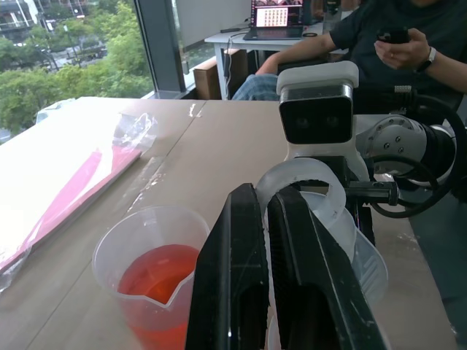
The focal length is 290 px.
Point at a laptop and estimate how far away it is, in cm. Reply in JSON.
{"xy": [276, 18], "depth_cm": 129.2}
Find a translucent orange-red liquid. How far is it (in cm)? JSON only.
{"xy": [155, 275], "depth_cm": 26.2}
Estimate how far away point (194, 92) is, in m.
1.205
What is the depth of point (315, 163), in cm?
10.0
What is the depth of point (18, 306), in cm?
28.9
